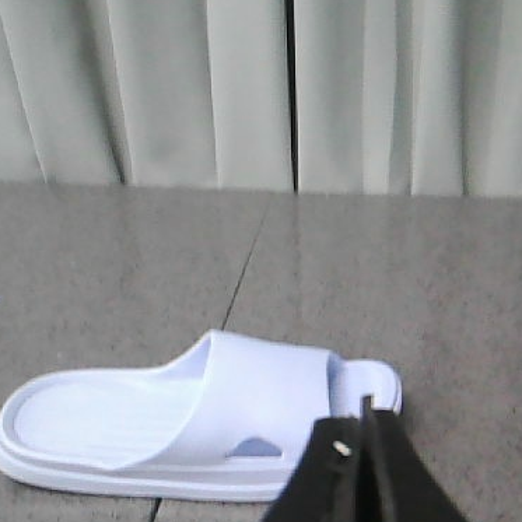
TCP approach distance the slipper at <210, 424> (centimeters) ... 22
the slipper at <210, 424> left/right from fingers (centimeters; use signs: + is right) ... -8
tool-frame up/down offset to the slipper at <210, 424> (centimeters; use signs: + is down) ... 13
